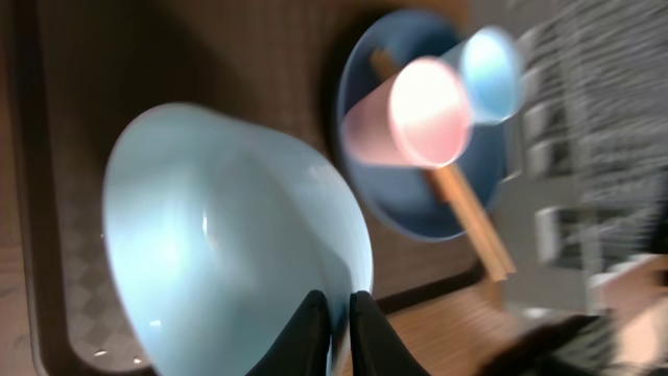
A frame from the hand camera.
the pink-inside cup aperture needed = 4 inches
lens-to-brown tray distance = 9 inches
